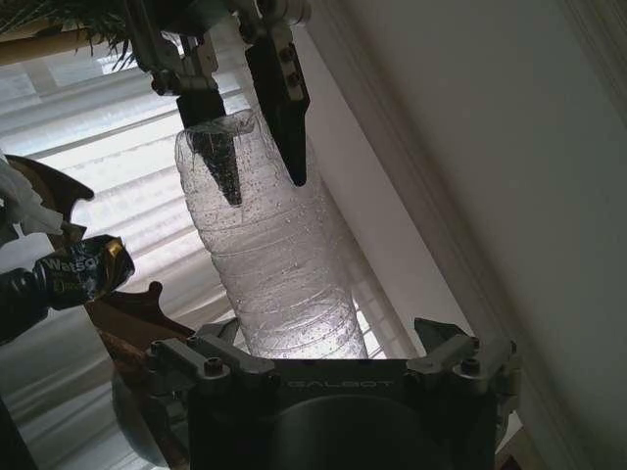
more distant: the surface at (468, 68) or the surface at (368, 78):
the surface at (368, 78)
the surface at (369, 302) distance from viewpoint:
2.88 meters
depth reading for the surface at (592, 197):
1.49 meters
Euclidean distance the surface at (368, 78) to the surface at (369, 302):
1.57 meters
